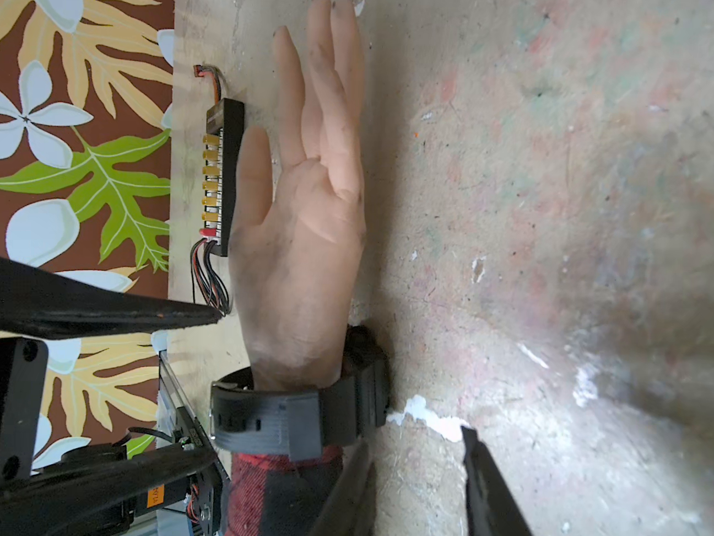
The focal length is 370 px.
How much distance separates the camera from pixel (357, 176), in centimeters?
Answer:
16.2 centimeters.
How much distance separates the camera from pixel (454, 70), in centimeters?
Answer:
15.0 centimeters.
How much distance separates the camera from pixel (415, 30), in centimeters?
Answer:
17.0 centimeters.
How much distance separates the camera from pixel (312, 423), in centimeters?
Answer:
15.5 centimeters.
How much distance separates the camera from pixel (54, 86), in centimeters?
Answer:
64.7 centimeters.
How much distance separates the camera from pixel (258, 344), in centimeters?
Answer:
18.1 centimeters.
